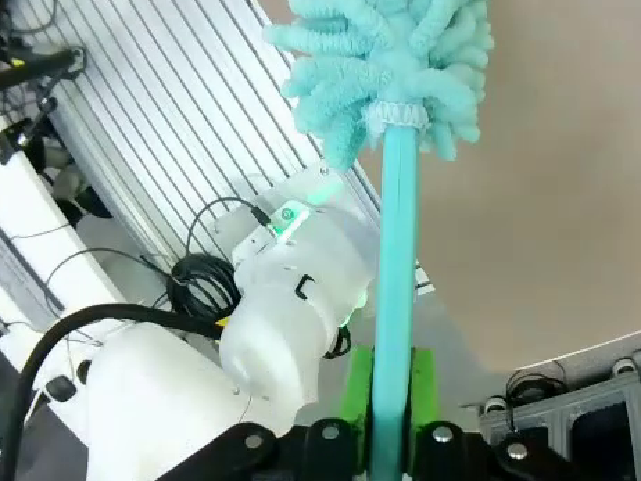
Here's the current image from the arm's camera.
When you look at this picture and think about how far things are from the camera, which would you say is nearer, the duster located at (394, 10) or point (117, 14)?

duster located at (394, 10)

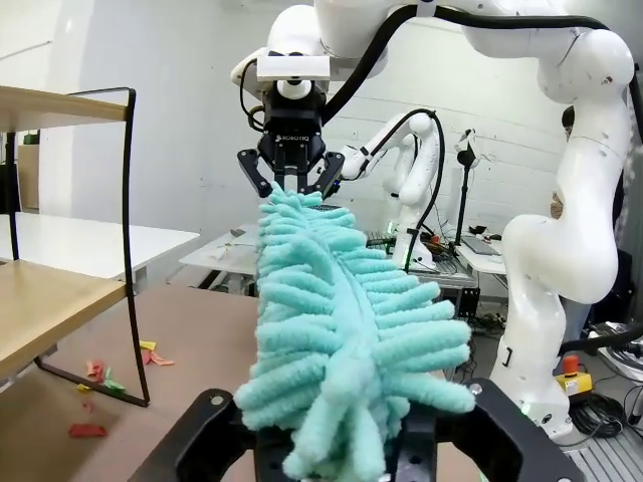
When you look at this picture and think about how far things are from the camera, which would you say is nearer, point (56, 457) or point (179, 15)?

point (56, 457)

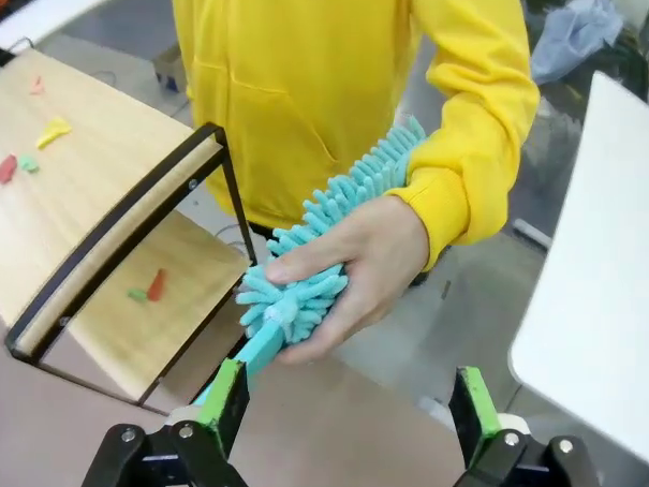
When you look at this picture and think about how far things are from the camera, which would you say is nearer, point (355, 296) or point (67, 105)?

point (355, 296)

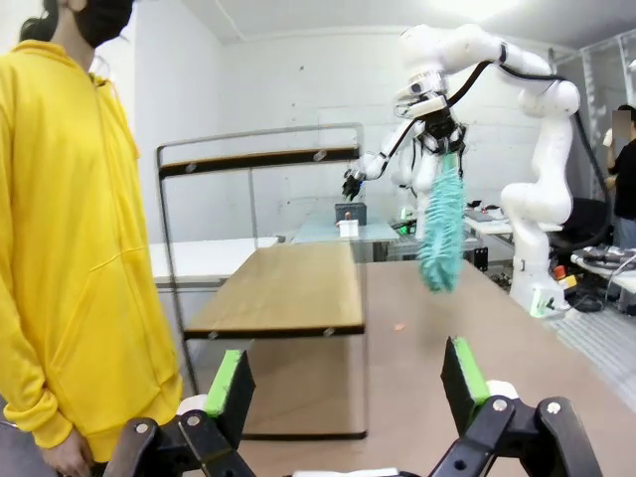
When you look at this picture and think about how far things are from the camera, which would you say is nearer, point (347, 85) or point (8, 277)?

point (8, 277)

